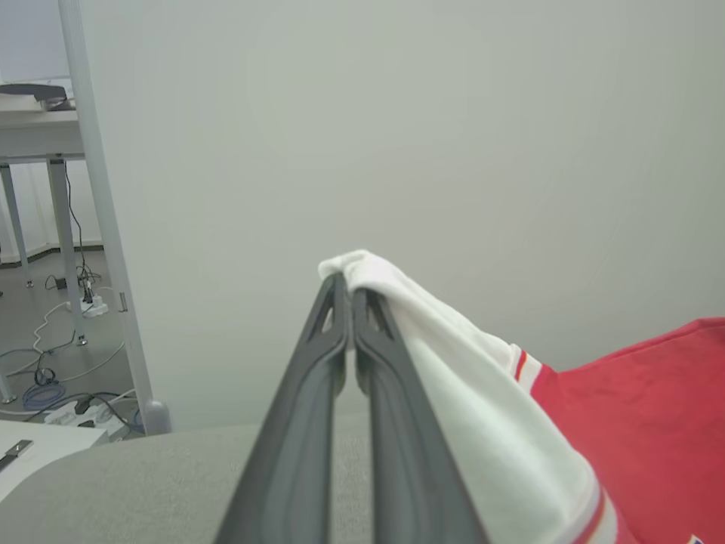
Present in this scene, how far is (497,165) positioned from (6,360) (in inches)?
68.03

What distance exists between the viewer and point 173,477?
36.2 cm

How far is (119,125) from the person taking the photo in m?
0.508

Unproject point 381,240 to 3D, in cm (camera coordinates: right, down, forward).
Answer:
(3.2, -5.4, 61.5)

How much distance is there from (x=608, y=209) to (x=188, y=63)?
2.351ft

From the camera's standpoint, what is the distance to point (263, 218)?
0.577m

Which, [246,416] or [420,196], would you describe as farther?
[246,416]

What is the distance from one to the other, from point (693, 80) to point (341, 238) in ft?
2.063

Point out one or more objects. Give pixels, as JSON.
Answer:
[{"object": "white sleeve", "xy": [427, 332]}]

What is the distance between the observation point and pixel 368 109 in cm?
54.6

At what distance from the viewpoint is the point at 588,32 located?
555mm

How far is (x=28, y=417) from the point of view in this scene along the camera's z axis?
37.70 inches

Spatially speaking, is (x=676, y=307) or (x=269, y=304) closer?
(x=269, y=304)

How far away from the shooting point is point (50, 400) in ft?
3.379

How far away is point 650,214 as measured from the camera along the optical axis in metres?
0.668

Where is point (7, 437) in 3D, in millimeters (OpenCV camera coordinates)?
(-705, 331, 665)

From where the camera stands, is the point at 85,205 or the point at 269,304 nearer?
the point at 269,304

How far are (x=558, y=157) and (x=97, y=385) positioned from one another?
1409 millimetres
